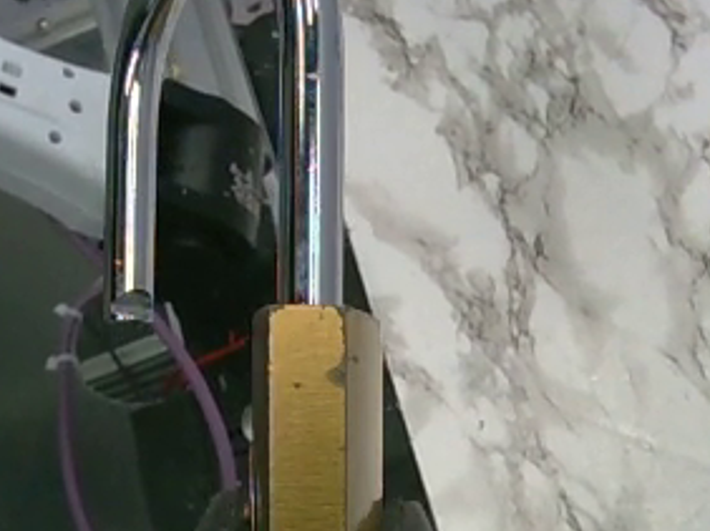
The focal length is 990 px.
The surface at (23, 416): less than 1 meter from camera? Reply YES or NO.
YES.

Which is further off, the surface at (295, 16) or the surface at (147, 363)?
The surface at (147, 363).

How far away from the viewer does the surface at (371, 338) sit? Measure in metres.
0.115 meters.

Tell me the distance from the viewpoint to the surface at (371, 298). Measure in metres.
0.573 meters.

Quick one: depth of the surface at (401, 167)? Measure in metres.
0.611 meters.

